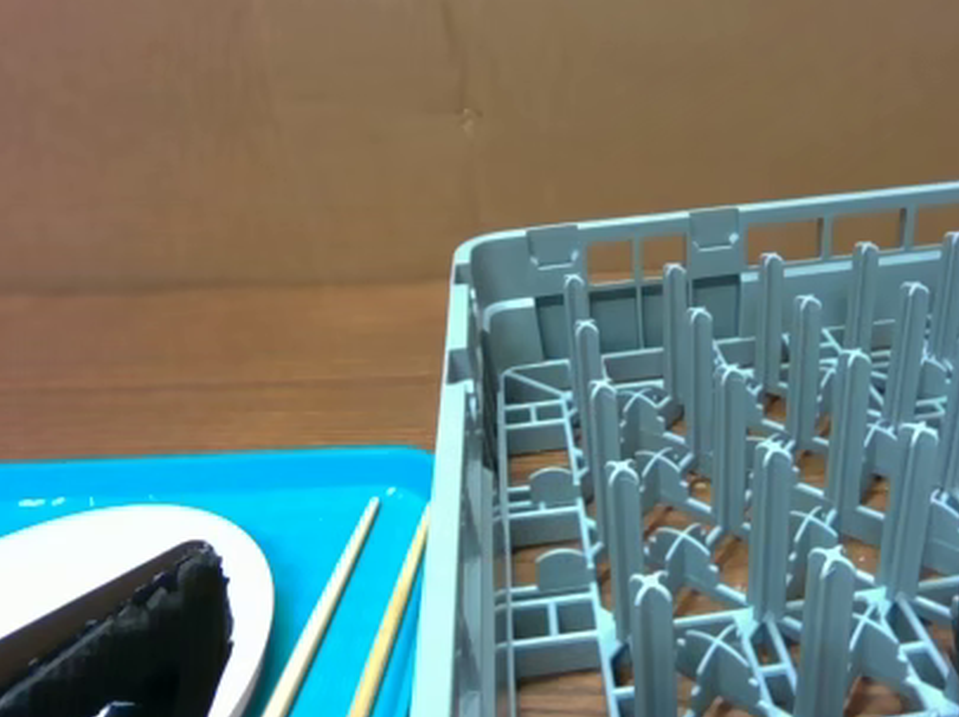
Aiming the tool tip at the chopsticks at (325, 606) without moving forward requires 11.3 centimeters left and 18.0 centimeters down.
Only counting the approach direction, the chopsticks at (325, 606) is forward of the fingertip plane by 16.8 centimeters.
